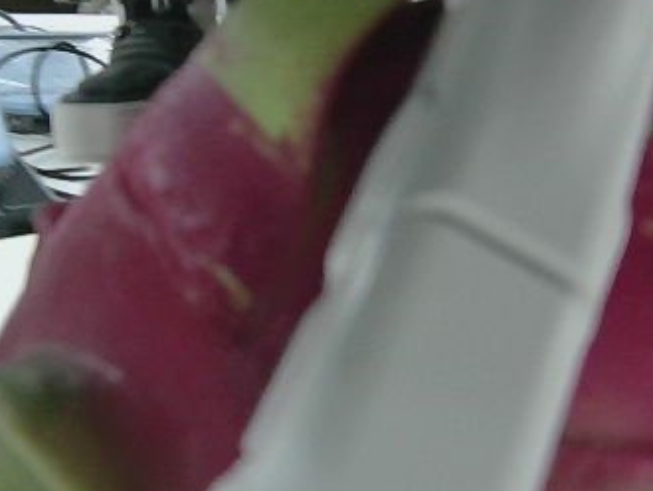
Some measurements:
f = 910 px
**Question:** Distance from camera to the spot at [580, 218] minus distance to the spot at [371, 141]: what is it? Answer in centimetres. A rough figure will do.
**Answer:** Close to -2 cm.

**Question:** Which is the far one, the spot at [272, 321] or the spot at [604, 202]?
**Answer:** The spot at [272, 321].

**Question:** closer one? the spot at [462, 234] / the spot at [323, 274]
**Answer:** Should be the spot at [462, 234].

